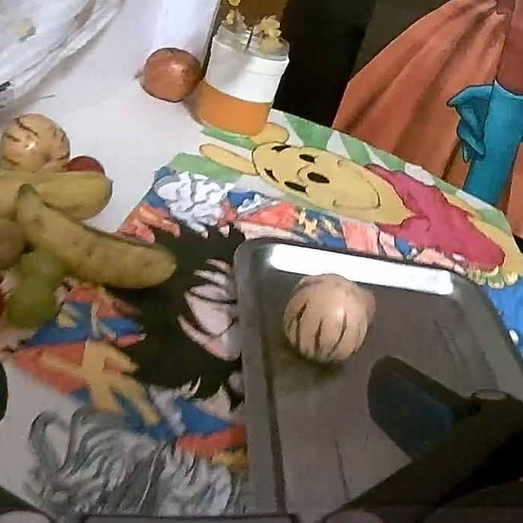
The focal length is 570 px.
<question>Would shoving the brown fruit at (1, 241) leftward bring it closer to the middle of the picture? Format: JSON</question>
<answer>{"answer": "no"}</answer>
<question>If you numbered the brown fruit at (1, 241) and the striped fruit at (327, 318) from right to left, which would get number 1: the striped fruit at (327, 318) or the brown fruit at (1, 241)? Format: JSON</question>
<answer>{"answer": "the striped fruit"}</answer>
